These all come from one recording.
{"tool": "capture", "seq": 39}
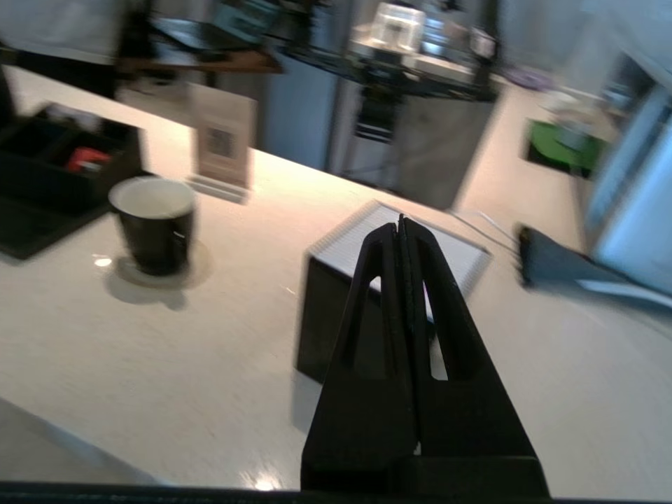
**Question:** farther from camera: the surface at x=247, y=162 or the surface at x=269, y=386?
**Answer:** the surface at x=247, y=162

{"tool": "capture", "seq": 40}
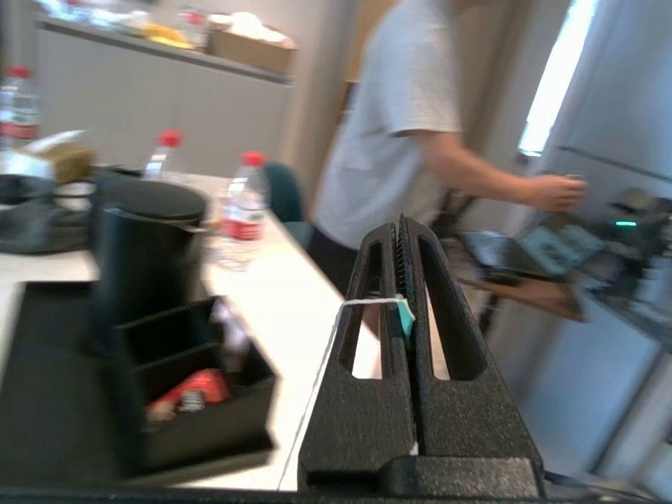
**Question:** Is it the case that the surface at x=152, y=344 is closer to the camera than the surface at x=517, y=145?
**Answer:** yes

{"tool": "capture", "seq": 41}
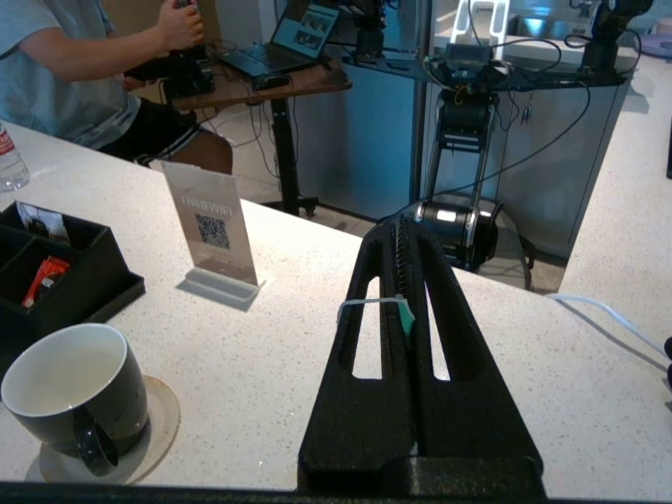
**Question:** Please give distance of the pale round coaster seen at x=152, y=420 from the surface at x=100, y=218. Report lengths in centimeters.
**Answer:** about 40.0 cm

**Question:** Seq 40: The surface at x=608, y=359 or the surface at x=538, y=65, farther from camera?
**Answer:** the surface at x=538, y=65

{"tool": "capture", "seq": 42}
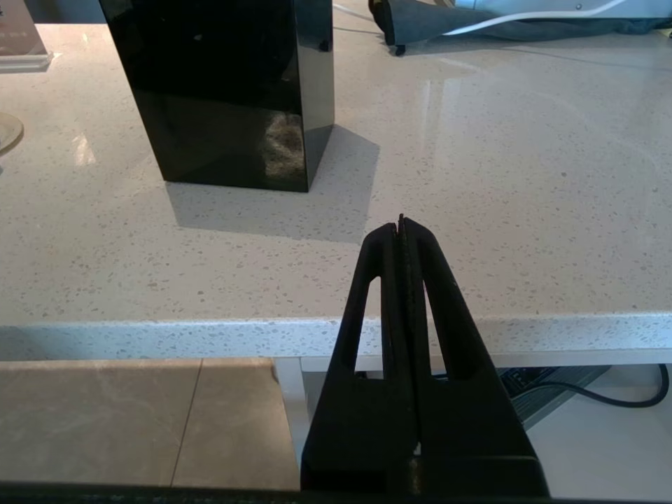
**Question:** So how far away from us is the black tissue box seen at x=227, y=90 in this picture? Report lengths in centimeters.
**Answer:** about 32.7 cm

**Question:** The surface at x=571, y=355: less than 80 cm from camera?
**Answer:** yes

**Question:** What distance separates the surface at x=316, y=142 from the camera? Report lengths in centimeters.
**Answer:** about 38.8 cm

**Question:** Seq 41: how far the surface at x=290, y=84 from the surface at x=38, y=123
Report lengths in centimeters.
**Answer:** about 64.6 cm

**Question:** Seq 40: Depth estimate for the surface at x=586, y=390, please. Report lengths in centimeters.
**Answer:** about 141.1 cm

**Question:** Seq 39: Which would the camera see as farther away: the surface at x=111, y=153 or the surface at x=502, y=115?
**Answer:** the surface at x=502, y=115

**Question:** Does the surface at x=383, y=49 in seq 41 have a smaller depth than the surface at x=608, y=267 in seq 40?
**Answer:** no

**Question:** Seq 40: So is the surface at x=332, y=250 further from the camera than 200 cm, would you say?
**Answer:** no

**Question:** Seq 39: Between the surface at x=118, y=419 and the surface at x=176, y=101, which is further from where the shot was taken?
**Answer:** the surface at x=176, y=101

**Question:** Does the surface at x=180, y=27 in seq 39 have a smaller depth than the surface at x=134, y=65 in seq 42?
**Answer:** no

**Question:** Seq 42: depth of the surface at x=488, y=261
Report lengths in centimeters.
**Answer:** about 31.8 cm

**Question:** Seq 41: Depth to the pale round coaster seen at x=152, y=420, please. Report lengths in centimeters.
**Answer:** about 42.9 cm

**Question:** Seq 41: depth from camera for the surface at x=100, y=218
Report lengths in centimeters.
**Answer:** about 71.3 cm

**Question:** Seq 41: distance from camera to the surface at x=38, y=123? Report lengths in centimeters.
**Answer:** about 116.6 cm

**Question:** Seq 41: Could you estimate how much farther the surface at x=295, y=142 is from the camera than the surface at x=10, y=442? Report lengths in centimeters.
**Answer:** about 153.6 cm

